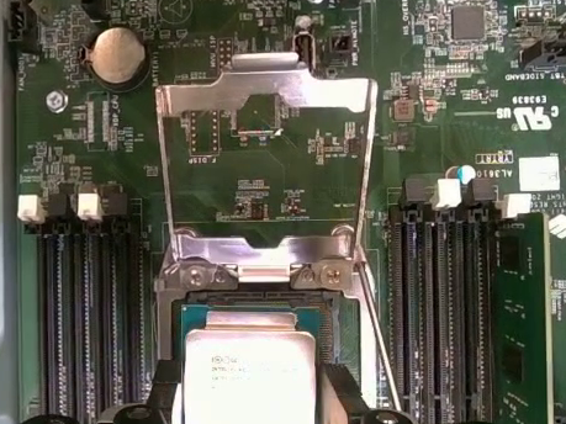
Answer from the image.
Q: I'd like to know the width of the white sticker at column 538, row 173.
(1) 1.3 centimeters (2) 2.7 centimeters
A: 1
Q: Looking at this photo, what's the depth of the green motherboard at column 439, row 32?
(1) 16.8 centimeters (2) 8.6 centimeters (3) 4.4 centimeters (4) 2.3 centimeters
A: 1
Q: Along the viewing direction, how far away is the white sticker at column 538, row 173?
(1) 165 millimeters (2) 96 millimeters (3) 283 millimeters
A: 1
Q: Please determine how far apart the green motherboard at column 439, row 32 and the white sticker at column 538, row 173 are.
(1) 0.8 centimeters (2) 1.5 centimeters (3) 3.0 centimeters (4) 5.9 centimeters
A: 4
